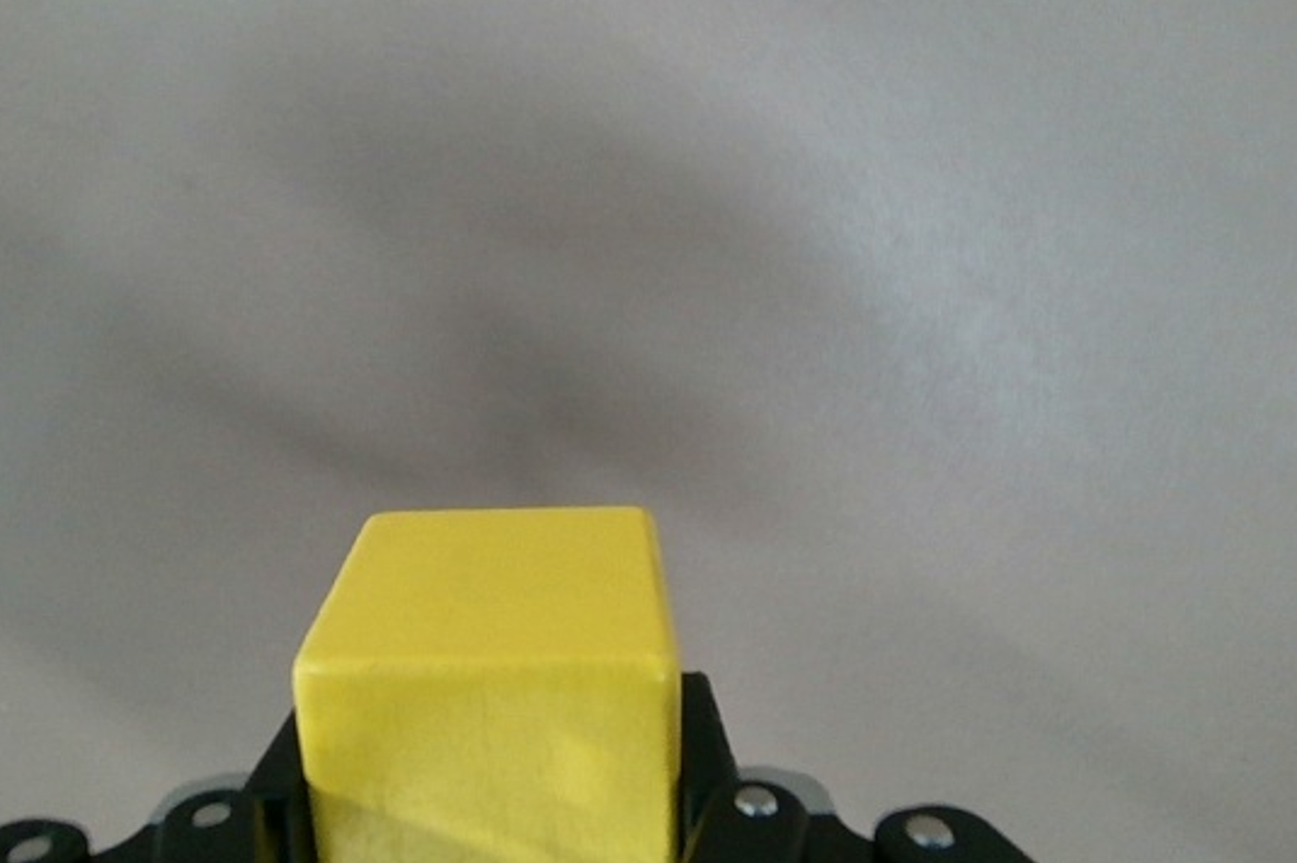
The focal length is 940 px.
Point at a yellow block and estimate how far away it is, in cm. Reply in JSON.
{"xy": [486, 665], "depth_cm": 11.6}
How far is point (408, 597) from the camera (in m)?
0.132
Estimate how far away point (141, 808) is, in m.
0.327
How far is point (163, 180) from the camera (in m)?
0.287
